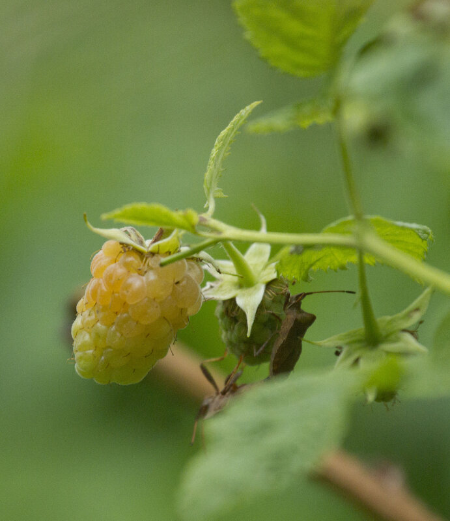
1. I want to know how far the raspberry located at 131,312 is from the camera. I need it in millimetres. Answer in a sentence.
Measured from the camera, the raspberry located at 131,312 is 146 mm away.
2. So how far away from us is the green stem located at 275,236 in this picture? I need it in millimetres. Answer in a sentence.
From the look of it, the green stem located at 275,236 is 114 mm from the camera.
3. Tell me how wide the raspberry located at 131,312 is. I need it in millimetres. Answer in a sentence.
The raspberry located at 131,312 is approximately 16 mm in width.
